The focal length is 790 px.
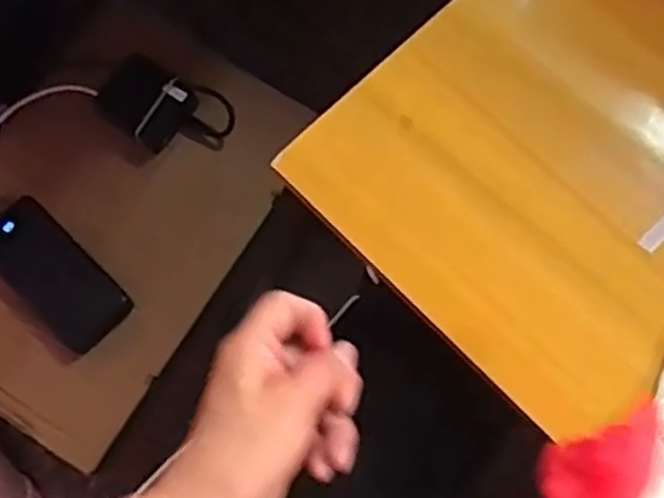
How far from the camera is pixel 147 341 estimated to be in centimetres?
75.4

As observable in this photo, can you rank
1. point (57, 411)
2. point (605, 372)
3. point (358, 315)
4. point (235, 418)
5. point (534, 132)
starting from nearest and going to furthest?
point (235, 418)
point (605, 372)
point (534, 132)
point (358, 315)
point (57, 411)

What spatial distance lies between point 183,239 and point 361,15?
326 millimetres

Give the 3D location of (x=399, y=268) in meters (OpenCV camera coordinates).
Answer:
(0.037, 0.011, 0.433)

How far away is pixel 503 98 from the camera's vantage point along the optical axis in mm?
465

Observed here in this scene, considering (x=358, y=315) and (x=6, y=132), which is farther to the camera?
(x=6, y=132)

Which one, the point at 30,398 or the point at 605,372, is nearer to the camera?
the point at 605,372

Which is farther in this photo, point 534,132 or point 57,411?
point 57,411

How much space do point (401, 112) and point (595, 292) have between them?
149 mm

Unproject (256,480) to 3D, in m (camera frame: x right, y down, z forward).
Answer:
(-0.035, 0.107, 0.361)

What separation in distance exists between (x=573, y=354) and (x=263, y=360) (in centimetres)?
16.2

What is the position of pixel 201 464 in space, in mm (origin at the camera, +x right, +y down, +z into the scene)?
(-59, 98, 355)

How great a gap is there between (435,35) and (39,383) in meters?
0.492

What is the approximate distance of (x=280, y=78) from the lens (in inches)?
35.33

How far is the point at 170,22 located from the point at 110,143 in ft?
0.436

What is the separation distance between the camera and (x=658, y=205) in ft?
1.450

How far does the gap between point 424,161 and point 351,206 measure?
50 mm

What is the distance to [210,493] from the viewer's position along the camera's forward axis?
352 millimetres

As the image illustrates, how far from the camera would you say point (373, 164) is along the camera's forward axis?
45.3cm

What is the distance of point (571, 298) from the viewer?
42.2 cm

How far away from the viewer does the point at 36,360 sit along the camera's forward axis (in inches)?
29.14

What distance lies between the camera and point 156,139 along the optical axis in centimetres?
80.4

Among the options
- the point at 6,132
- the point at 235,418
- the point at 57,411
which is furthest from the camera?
the point at 6,132
